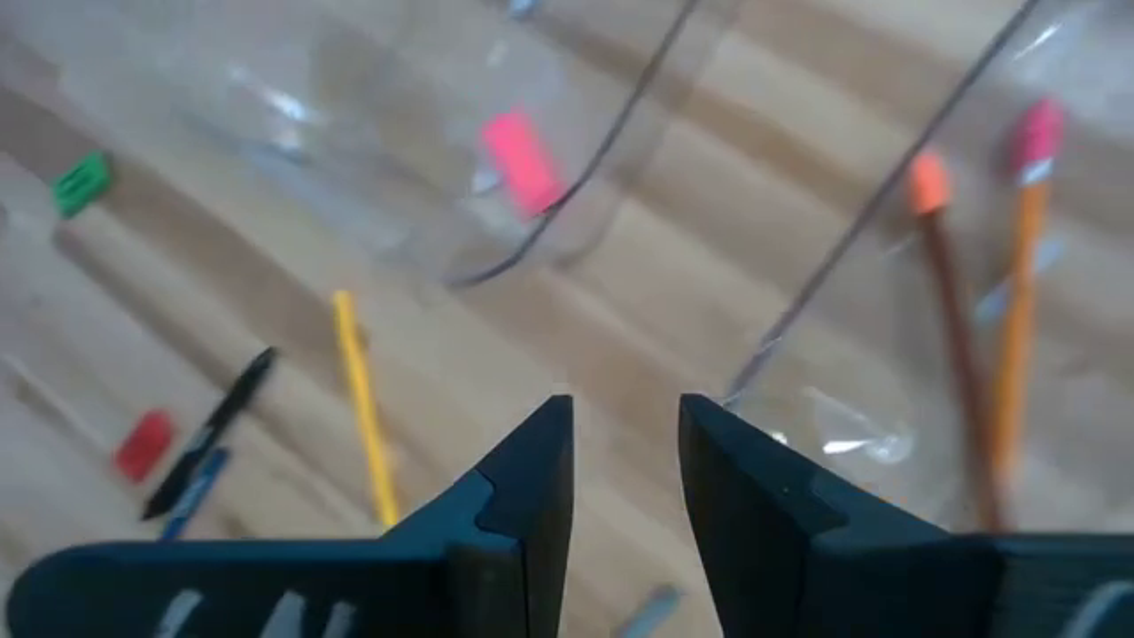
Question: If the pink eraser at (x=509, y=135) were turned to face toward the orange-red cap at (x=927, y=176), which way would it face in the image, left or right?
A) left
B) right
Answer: B

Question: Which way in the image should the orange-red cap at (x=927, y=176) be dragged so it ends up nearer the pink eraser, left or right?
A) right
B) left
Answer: B

